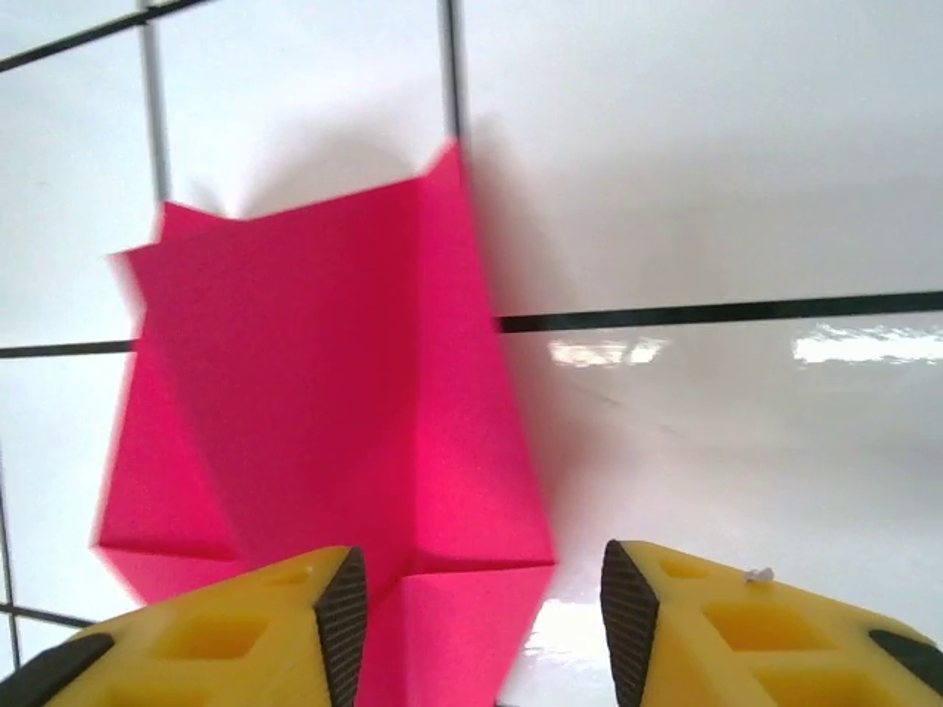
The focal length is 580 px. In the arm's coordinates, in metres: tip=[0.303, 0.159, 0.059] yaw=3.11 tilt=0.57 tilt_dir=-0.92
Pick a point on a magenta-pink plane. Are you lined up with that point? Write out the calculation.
Magenta-pink plane: pixel (324, 427)
Going straight down, the gripper lands at: (561, 494)
Offset right in the picture ≈ -0.049 m
Offset up in the picture ≈ 0.018 m
Picture right, in the arm's axes = (cos(yaw), sin(yaw)) = (cos(3.11), sin(3.11)) = (-1.000, 0.032)
Picture up, in the arm's axes = (-sin(yaw), cos(yaw)) = (-0.032, -1.000)
Move = offset right * picture right + offset up * picture up = -0.049 * (-1.000, 0.032) + 0.018 * (-0.032, -1.000) = (0.048, -0.020) m
New position = tip + move = (0.303, 0.159) + (0.048, -0.020) = (0.351, 0.139) m
Length of the move = sqrt(0.048^2 + (-0.020)^2) = 0.052 m
Lined up (within 0.02 m)? 0.052 >= 0.02, so no
